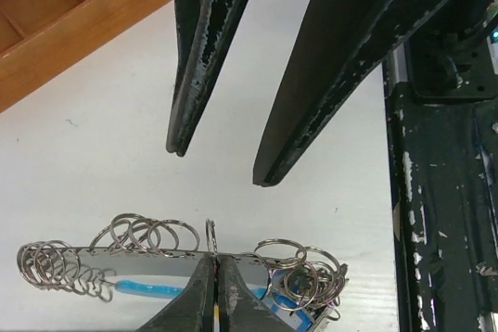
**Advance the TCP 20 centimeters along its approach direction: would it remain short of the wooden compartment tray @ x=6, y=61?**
Yes.

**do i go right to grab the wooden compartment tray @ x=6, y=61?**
No.

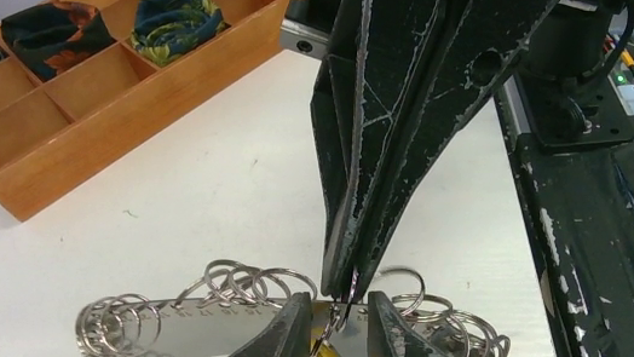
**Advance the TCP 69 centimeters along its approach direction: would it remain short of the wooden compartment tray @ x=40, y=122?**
No.

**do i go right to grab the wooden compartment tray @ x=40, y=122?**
No.

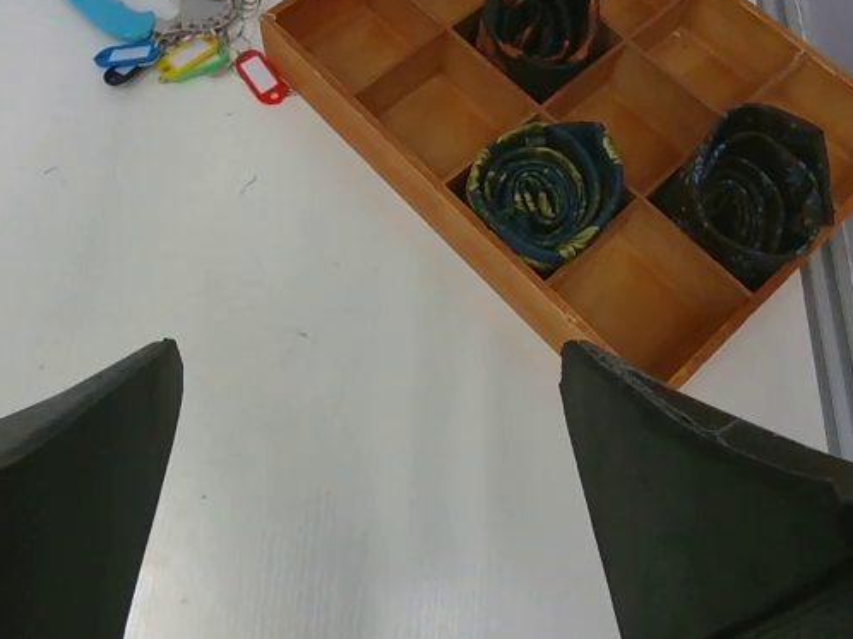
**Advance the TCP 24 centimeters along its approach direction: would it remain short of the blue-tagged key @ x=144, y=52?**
Yes.

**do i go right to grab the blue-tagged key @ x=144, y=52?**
No.

